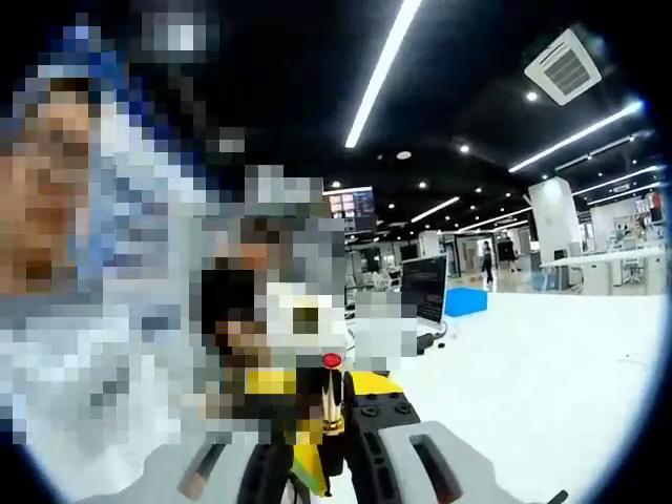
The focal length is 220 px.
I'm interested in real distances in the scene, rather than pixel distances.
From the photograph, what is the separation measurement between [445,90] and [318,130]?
66.15 inches

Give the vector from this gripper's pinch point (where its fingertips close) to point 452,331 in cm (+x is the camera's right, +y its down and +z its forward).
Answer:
(42.1, 17.8, 51.7)

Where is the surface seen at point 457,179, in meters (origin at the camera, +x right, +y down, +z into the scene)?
(2.679, -1.715, 3.700)

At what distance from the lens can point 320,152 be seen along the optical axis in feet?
9.436

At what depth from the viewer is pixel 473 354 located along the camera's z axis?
43.6 cm

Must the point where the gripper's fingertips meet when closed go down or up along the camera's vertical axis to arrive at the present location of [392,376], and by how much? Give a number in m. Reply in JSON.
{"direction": "down", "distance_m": 0.200}

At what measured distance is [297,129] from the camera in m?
2.368

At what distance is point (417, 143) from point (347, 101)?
4.506ft

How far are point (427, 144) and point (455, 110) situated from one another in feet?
2.570

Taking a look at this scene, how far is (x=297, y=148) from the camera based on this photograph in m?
2.723

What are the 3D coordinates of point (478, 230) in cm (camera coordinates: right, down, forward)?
(422.9, -90.8, 504.0)

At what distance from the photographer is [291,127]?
231.6cm

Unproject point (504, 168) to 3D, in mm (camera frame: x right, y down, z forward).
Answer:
(3647, -1933, 3103)

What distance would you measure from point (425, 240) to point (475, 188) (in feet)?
6.192

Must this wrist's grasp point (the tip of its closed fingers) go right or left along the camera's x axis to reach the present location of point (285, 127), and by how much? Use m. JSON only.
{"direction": "left", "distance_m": 0.504}

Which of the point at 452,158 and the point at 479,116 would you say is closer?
the point at 479,116

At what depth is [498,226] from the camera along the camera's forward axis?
4.885m

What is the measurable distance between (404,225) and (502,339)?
5228mm

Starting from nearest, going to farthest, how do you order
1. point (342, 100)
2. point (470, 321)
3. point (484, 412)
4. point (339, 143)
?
point (484, 412)
point (470, 321)
point (342, 100)
point (339, 143)

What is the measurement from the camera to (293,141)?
2.564 meters

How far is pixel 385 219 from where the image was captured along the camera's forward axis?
5374 millimetres

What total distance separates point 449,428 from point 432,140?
3.480 m

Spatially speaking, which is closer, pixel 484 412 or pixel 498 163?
pixel 484 412

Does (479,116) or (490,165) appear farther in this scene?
(490,165)

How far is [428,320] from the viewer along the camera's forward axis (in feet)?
2.224

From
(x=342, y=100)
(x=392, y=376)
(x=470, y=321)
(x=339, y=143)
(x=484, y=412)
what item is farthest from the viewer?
(x=339, y=143)

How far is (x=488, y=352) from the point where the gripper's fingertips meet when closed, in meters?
0.524
